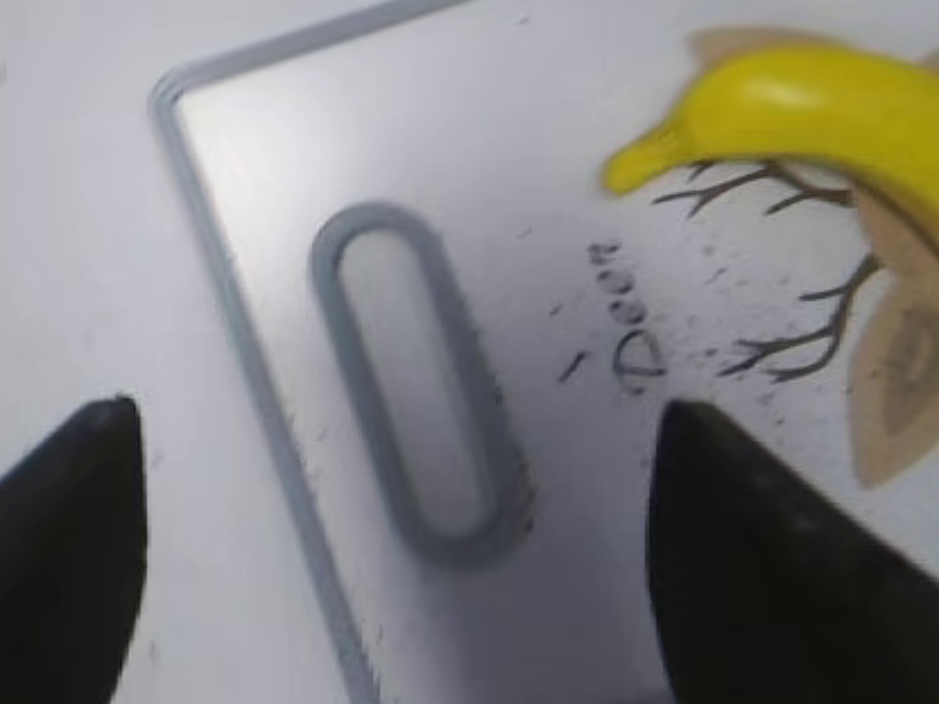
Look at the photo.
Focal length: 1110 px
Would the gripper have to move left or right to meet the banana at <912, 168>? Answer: Right, judging by the image.
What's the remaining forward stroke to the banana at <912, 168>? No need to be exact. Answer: 7 in from the fingertips.
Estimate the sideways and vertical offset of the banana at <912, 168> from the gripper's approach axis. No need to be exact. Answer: Go 6 in to the right and 1 in down.
